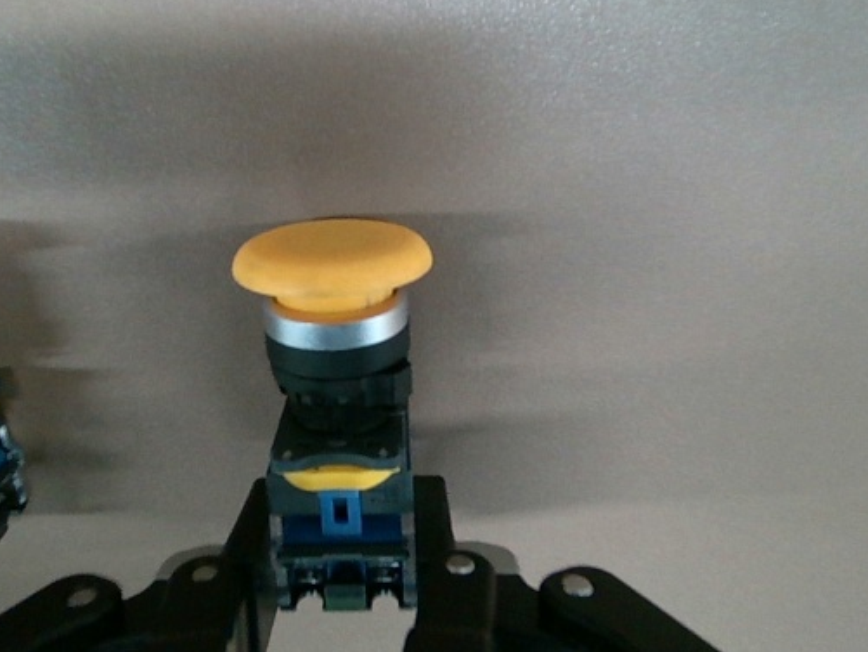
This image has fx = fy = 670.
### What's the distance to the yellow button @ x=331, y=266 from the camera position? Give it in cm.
12.6 cm.

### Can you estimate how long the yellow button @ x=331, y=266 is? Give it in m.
0.039 m.

